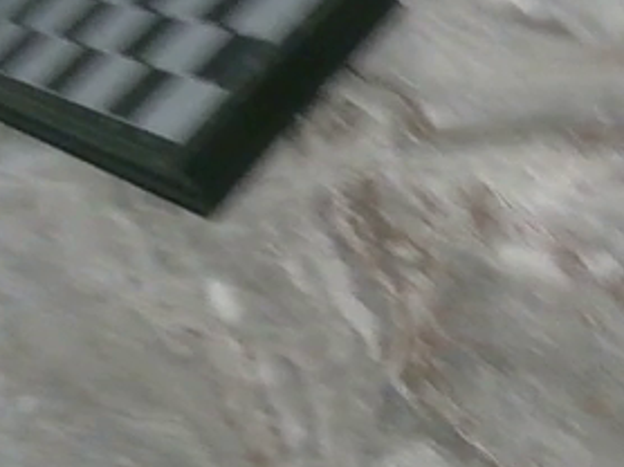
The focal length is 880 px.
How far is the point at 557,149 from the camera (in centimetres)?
40.7

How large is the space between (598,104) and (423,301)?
0.430 ft

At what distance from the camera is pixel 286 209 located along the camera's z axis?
0.465 meters

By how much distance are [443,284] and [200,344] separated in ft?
0.407

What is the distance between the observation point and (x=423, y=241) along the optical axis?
40.7cm

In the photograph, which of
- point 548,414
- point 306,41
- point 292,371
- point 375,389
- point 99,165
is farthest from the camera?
point 99,165

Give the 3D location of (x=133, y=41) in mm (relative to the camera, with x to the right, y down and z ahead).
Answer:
(-111, -121, 568)

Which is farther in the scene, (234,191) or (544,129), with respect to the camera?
(234,191)

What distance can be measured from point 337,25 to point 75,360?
23.3 cm

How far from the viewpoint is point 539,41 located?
461 millimetres

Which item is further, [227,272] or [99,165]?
[99,165]

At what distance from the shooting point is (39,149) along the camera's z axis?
2.027 feet

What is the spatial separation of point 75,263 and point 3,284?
0.168 feet

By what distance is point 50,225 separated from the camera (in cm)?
55.3

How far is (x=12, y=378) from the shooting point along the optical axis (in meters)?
0.477

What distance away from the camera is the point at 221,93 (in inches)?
19.07

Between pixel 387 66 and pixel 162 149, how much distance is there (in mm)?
136

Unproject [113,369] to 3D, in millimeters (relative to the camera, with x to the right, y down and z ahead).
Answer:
(-98, 68, 446)

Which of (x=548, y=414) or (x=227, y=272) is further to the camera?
(x=227, y=272)

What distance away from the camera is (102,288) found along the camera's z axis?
0.491 meters

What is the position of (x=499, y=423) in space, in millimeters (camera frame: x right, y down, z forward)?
(72, 73, 331)

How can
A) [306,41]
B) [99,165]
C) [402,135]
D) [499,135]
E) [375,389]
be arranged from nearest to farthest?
[375,389], [499,135], [402,135], [306,41], [99,165]

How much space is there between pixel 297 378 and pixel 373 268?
6.3cm
